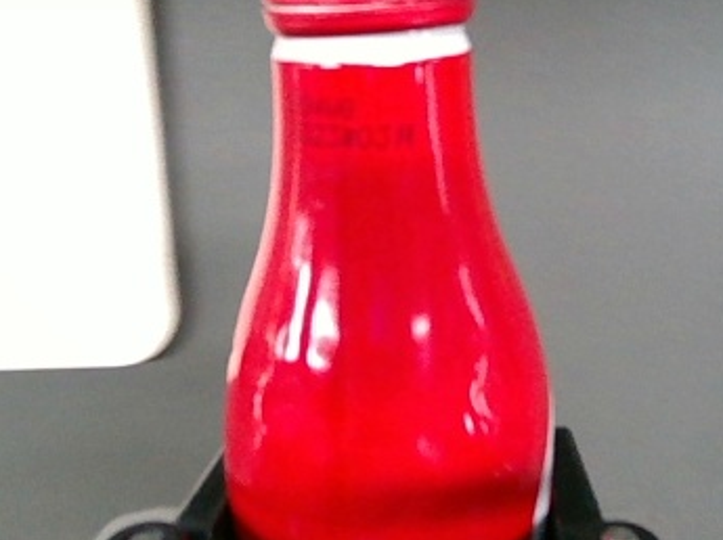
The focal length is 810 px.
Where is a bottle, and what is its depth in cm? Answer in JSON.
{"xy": [388, 402], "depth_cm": 10.4}
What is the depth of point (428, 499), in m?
0.106
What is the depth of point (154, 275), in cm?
46.5
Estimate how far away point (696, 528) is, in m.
0.472
